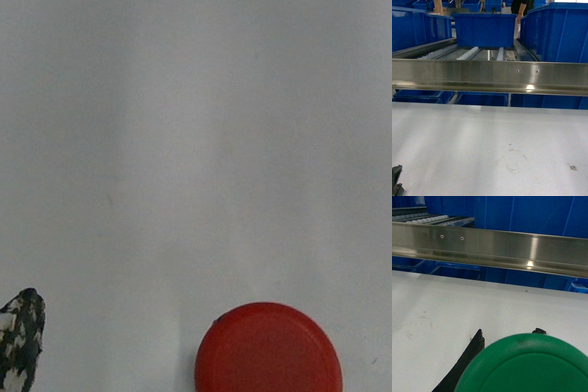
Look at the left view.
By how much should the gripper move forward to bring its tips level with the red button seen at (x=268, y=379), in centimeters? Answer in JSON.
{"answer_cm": 0.9}
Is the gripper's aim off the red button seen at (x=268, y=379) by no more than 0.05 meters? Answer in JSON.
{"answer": true}
